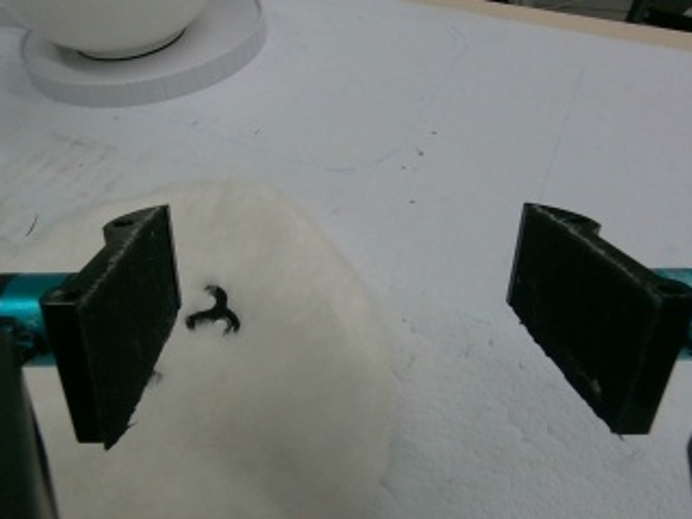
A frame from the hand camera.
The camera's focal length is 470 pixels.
Prompt: Find the distance between pixel column 468, row 275 and the camera. In centimetres, please.
Response: 19.0 cm

Prompt: Out of pixel column 128, row 325 and pixel column 604, row 44, which one is the farther away?
Response: pixel column 604, row 44

Prompt: Which is nearer to us in this shot, pixel column 515, row 50 or pixel column 617, row 208?
Response: pixel column 617, row 208

Prompt: In this picture, how far from the camera is pixel column 197, row 249? In centimetres, please.
Response: 19.9 cm

Prompt: camera to pixel column 126, row 152 distance pls
In centimetres, please.
Response: 24.3 cm

Prompt: Now find how far pixel column 515, row 50 is from pixel column 468, row 275. In centimetres, please.
Response: 19.0 cm

